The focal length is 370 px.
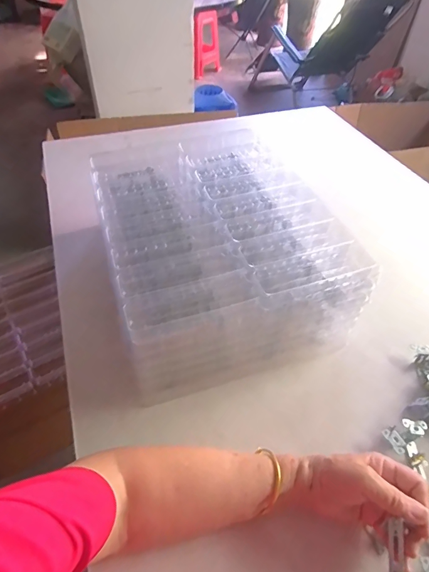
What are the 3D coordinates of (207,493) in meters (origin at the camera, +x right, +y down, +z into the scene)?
(-0.008, 0.222, 0.391)

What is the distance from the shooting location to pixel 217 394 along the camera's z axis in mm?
529

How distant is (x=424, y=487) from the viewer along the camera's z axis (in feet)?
1.24

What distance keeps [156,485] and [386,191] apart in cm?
89.9

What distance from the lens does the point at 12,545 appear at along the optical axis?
0.768 ft

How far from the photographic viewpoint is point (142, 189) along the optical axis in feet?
2.17

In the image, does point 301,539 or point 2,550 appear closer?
point 2,550

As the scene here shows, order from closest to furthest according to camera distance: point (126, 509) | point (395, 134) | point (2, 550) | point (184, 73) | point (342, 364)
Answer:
point (2, 550) → point (126, 509) → point (342, 364) → point (184, 73) → point (395, 134)

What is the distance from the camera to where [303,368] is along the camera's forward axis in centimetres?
57.1

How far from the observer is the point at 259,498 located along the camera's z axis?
40.0 cm

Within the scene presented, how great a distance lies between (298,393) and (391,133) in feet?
7.96

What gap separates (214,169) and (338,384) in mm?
445

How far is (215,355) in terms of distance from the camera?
48.4 cm

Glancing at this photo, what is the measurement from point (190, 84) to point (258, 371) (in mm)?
2048

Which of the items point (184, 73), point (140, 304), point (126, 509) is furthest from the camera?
point (184, 73)

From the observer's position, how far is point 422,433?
0.48 metres

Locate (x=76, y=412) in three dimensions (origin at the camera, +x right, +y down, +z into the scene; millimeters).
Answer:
(-195, 178, 514)

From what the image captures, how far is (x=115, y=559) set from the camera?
1.265ft

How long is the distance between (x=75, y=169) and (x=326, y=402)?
0.83 m

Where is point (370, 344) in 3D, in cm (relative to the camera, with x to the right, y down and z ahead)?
(25.9, 9.6, 60.7)

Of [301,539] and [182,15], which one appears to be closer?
[301,539]

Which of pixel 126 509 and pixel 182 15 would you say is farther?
pixel 182 15

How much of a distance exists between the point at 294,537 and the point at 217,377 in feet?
0.70
